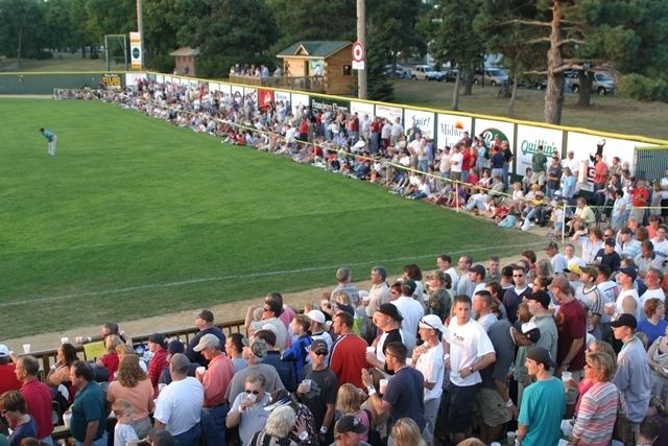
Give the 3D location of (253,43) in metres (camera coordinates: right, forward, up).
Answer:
(-8.04, 79.06, 17.85)

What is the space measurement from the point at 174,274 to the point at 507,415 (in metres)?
10.0

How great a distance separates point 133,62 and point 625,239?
6015 centimetres

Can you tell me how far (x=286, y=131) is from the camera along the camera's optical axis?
110ft

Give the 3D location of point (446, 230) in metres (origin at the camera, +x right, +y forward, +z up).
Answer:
(2.78, 19.72, -0.18)

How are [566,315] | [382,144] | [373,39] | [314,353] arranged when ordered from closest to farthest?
[314,353] → [566,315] → [382,144] → [373,39]

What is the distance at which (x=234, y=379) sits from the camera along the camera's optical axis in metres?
7.00

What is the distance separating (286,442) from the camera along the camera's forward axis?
5684 mm

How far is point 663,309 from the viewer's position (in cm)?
863

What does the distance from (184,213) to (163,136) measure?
57.6 ft

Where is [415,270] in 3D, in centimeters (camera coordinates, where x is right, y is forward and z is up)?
(107, 1038, -61)

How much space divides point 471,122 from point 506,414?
725 inches

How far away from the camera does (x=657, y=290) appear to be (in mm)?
9586

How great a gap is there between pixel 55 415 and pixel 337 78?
57.4 meters

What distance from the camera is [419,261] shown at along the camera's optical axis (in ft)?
55.6

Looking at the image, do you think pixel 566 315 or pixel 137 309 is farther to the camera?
pixel 137 309

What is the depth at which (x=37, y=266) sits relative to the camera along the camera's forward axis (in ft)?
55.6

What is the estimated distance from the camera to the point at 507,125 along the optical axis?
949 inches

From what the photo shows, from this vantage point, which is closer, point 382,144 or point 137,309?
point 137,309

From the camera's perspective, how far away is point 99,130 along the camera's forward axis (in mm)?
40969

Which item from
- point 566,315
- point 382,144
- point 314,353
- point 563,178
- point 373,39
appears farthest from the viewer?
point 373,39

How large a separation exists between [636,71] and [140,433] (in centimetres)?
2848

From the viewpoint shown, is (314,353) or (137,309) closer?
(314,353)
